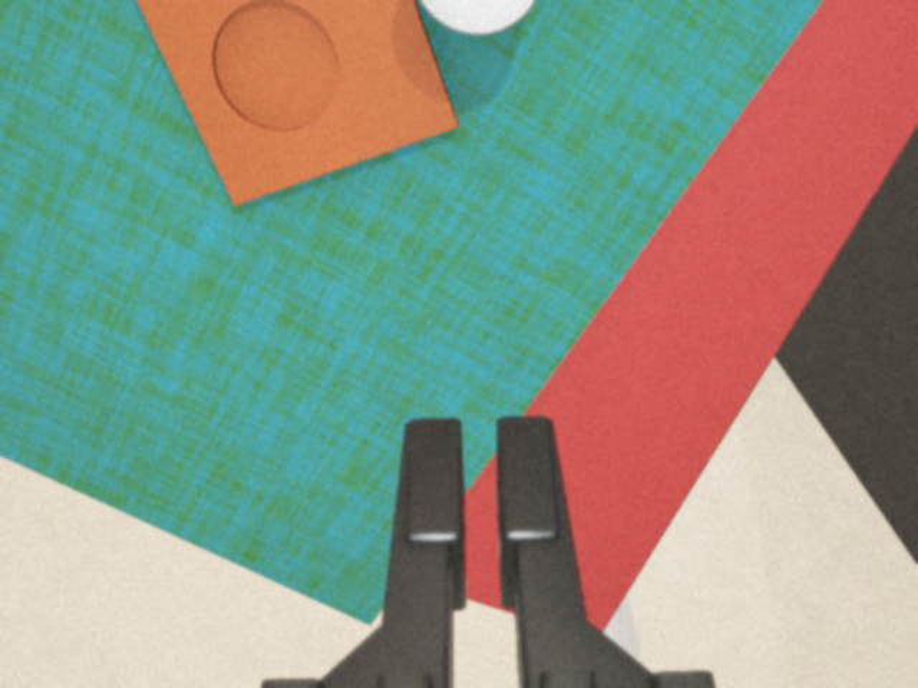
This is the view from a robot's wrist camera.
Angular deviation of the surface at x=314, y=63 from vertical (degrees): 90 deg
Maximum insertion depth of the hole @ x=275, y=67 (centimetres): 0.5 cm
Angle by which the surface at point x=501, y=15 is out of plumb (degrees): 90 deg
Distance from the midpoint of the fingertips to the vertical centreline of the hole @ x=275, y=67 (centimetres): 8.7 cm
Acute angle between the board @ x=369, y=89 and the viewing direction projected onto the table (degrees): 23 deg
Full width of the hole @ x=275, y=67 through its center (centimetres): 4.9 cm
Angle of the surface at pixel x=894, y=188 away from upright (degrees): 0 deg
